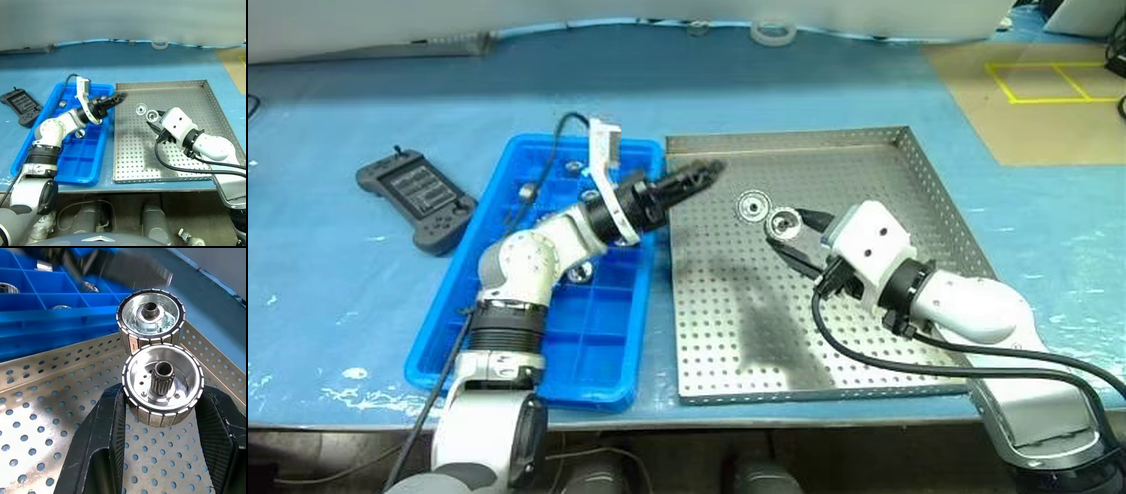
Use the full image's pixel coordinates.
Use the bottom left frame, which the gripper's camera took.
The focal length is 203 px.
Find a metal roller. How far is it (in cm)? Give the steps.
Pixel: (162, 385)
Edges: (159, 344), (167, 426)
Span in the image = √((167 - 159)² + (426 - 344)²) = 82 px
Physical span ≈ 3.7 cm
Depth = focal length × physical span / span in the image = 203 × 3.7 / 82 = 9.2 cm
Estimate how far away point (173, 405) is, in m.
0.083
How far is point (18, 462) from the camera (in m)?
0.160
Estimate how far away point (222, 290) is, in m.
0.667
